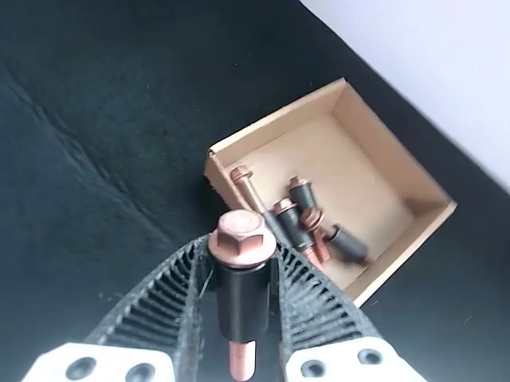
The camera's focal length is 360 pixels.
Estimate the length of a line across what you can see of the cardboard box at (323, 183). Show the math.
Physical span ≈ 16.0 cm
Edge pixels: (264, 117), (398, 267)
Span in the image = √((398 - 264)² + (267 - 117)²) = 201 px
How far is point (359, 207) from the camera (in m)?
0.342
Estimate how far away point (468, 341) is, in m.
0.325
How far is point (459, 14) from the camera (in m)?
0.349
